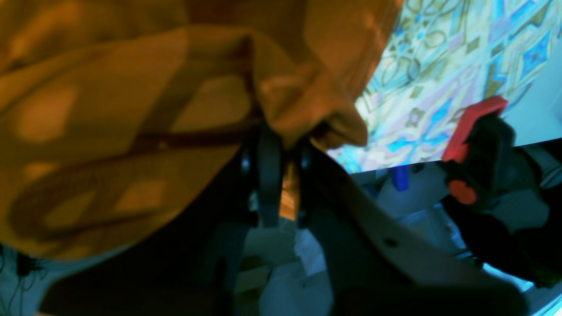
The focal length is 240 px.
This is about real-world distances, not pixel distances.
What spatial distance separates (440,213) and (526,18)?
147.0 cm

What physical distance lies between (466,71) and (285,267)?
2.426 meters

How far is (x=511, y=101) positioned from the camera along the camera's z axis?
0.181 meters

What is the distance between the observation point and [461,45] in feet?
0.406

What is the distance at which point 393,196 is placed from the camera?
1.058 metres

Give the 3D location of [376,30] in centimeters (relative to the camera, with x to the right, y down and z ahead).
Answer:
(4.0, -5.3, 9.8)

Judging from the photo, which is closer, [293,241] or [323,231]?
[323,231]

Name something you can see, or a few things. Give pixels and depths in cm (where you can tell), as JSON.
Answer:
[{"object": "red-handled clamp", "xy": [474, 132], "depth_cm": 17.7}, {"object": "T-shirt", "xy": [132, 109]}]

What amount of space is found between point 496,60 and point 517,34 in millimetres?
15

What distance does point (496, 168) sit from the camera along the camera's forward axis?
0.560 feet

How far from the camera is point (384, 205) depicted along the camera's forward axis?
3.615ft

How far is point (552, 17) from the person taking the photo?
0.436ft

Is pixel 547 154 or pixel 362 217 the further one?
pixel 547 154

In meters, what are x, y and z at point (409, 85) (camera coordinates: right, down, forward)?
(0.072, -0.040, 0.132)

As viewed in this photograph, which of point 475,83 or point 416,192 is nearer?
point 475,83

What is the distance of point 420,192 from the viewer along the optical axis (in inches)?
42.29

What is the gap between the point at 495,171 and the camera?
0.563 ft

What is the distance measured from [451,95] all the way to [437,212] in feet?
4.805
